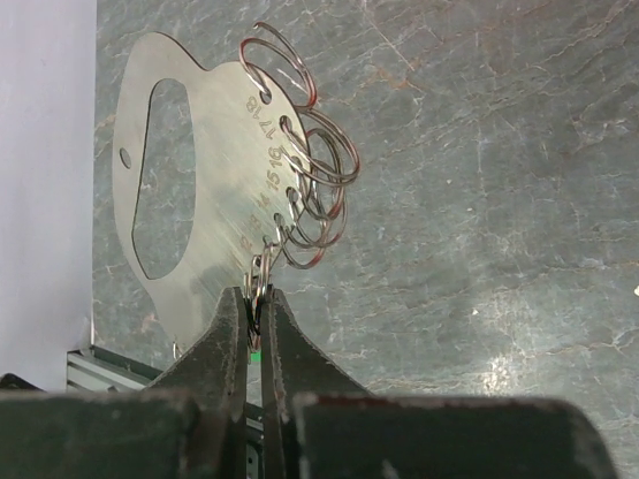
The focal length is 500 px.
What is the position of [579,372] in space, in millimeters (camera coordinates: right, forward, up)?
(162, 330, -84)

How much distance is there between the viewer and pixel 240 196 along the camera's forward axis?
0.435 feet

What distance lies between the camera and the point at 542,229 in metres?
0.343

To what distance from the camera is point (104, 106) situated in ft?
2.175

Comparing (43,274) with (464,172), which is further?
(43,274)

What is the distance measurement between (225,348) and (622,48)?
0.327 m

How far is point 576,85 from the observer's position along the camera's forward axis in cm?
33.2

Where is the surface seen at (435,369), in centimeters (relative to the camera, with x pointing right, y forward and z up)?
(8.6, 38.5, -9.8)

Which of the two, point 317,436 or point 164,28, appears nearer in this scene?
point 317,436

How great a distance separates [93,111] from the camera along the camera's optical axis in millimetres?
726

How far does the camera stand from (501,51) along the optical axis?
0.358 metres

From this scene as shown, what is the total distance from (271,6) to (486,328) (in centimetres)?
35.4

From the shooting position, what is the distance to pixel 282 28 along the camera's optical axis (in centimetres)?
47.2

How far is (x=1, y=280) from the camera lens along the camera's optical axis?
2.105ft

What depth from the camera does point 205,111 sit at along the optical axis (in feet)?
0.421

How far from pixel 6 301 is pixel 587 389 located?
68.4 centimetres

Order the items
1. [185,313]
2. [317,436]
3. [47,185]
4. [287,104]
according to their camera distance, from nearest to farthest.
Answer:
1. [317,436]
2. [287,104]
3. [185,313]
4. [47,185]

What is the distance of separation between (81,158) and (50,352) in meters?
0.299

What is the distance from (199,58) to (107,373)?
0.438m

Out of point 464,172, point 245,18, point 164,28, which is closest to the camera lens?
point 464,172

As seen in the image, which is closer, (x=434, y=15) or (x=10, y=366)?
(x=434, y=15)

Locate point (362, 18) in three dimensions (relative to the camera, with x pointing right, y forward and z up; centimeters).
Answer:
(3.4, 42.2, 18.5)

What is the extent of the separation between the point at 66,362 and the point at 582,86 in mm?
739
